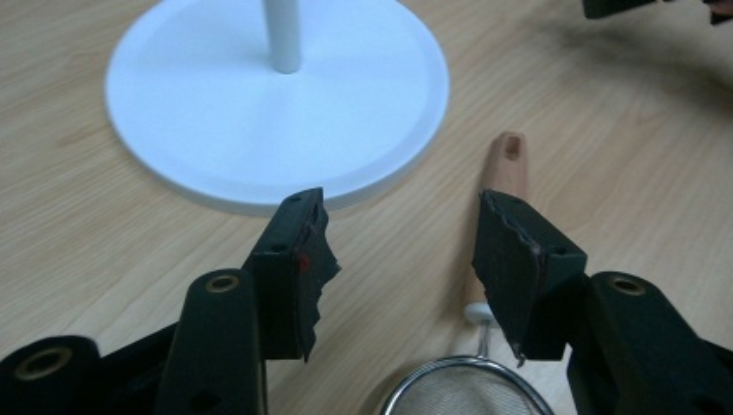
Identify the one closer to the camera: pixel (541, 97) or pixel (467, 232).
[A] pixel (467, 232) [B] pixel (541, 97)
-> A
how far away is pixel (580, 56) from the handle located at (503, 163)
[A] 0.152 metres [B] 0.071 metres
-> A
Where along the depth axis is the handle located at (503, 163), counting from the camera?
[A] 0.398 metres [B] 0.209 metres
-> B
Depth of pixel (580, 56) from the viewer?
[A] 0.594 metres [B] 0.290 metres
-> B
Is pixel (683, 244) or pixel (405, 19) the nearer one?
[A] pixel (405, 19) [B] pixel (683, 244)
-> B
